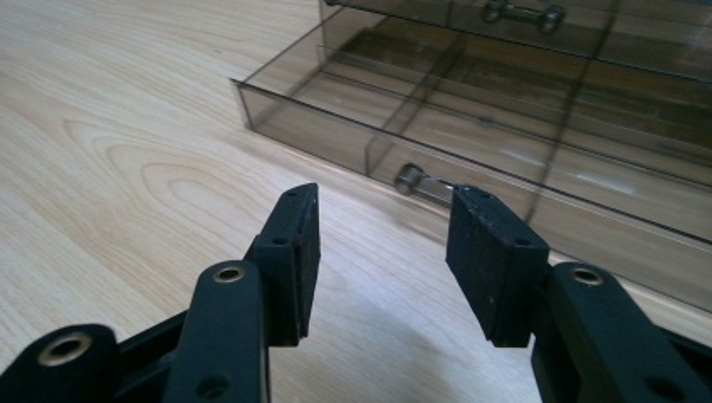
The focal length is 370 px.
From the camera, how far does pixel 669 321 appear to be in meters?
0.124

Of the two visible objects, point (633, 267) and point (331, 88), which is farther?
point (331, 88)

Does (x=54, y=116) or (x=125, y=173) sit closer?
(x=125, y=173)

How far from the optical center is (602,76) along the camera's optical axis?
225 mm

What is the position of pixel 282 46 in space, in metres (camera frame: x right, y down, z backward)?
(-0.053, -0.114, -0.268)

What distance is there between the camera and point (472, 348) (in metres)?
0.121

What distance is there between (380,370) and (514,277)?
6.4 cm

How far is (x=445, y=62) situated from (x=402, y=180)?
120mm

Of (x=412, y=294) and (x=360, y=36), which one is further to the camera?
(x=360, y=36)

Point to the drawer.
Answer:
[471,126]

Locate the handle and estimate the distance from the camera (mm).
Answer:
[418,178], 148 mm

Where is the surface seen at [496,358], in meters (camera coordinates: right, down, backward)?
(0.046, 0.051, -0.118)

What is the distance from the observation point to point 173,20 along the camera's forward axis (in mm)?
306

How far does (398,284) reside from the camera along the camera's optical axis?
137mm

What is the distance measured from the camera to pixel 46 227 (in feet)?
0.532

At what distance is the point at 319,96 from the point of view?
221 millimetres

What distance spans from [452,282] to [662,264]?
0.240ft

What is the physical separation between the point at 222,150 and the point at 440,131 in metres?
0.116

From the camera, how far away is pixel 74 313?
134 millimetres
